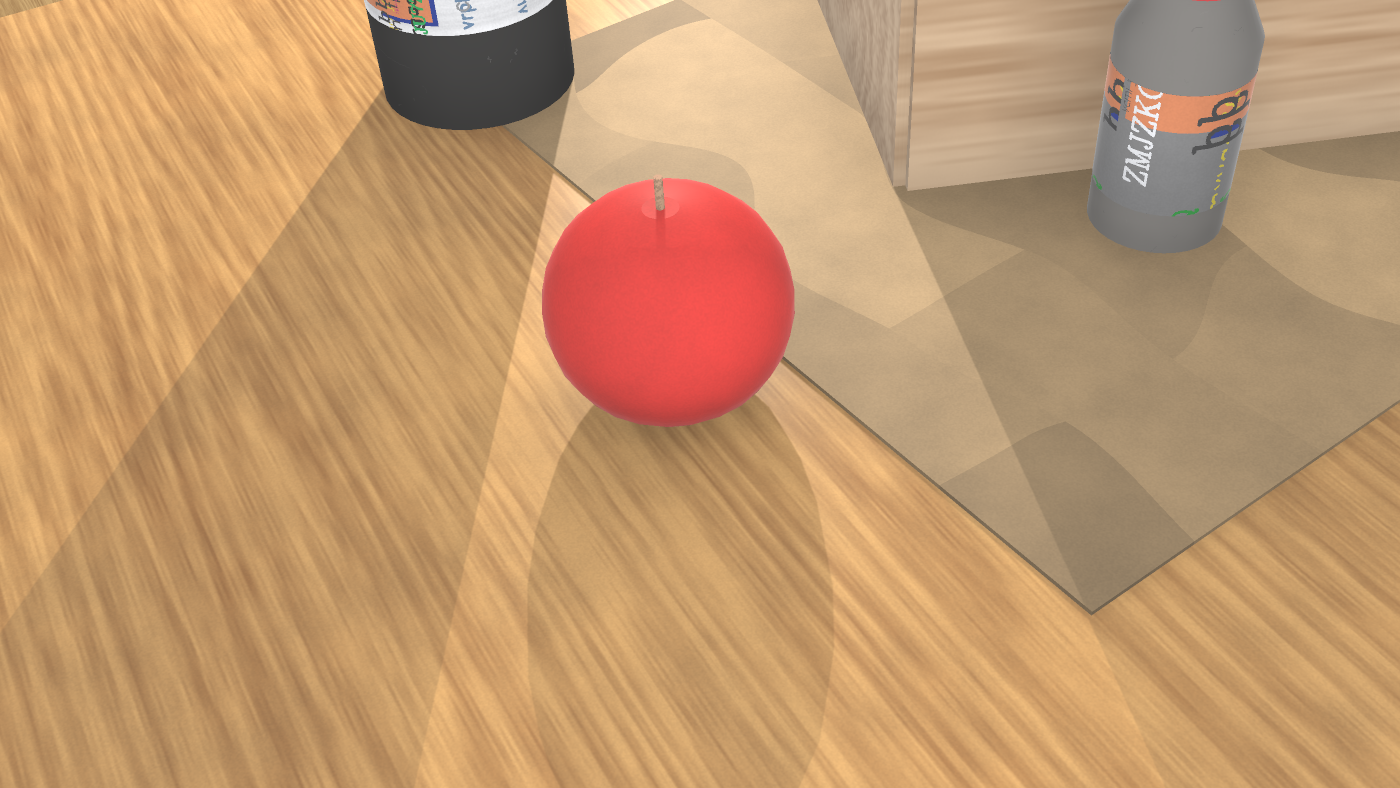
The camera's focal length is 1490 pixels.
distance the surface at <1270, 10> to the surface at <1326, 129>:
6.0 cm
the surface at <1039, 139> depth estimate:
51.6 cm
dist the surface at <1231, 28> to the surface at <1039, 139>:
8.8 cm
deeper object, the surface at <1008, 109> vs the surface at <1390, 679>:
the surface at <1008, 109>
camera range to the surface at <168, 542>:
42.0 cm
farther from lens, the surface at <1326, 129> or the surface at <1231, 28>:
the surface at <1326, 129>
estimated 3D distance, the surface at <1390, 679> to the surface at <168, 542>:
32.5 cm
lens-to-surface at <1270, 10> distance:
49.4 cm
